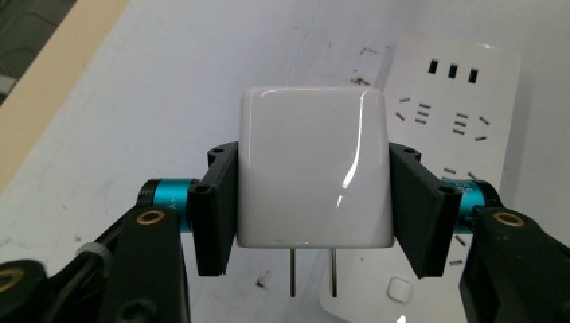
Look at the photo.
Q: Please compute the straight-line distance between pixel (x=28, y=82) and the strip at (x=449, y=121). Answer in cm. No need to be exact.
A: 41 centimetres
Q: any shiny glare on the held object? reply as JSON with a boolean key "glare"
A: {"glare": true}
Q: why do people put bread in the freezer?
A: Freezing bread slows mold and staling, so it keeps for longer.
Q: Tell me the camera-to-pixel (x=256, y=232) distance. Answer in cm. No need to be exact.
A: 9 centimetres
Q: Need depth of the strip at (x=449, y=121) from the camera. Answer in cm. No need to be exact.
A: 20 centimetres
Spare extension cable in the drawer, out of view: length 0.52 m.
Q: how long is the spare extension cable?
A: The spare extension cable is 0.52 m long.
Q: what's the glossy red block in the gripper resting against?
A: The glossy block is white, not red, and it's clamped between the two black gripper fingers.
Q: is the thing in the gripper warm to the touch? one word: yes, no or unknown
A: Unknown
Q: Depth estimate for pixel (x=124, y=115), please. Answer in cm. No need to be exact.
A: 27 centimetres
